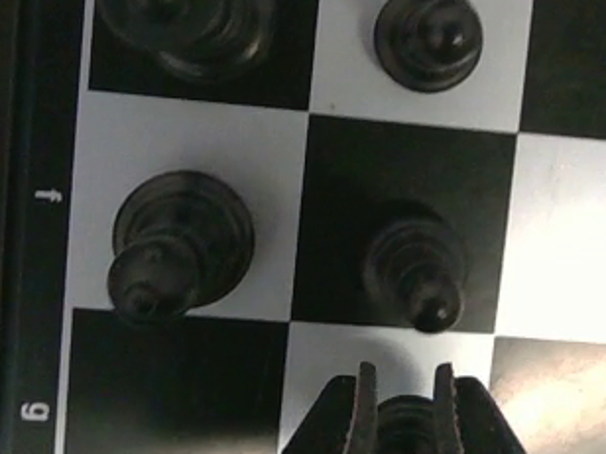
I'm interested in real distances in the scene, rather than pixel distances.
The direct distance between the point at <477, 280> and the point at <211, 85> works out to 5 centimeters.
The direct distance between the point at <331, 397> and the point at <455, 307> works out to 2 centimeters.
The direct distance between the point at <364, 348> and the point at <12, 219> works out to 5 centimeters.
By my estimate, the point at <414, 417> is 10 centimeters from the camera.
The camera is separated from the point at <364, 348> by 12 centimeters.
Relative to the camera, the point at <12, 219> sits at a depth of 12 centimeters.
Seen from the camera, the point at <331, 397> lies at a depth of 8 centimeters.
The depth of the point at <455, 307> is 9 centimeters.
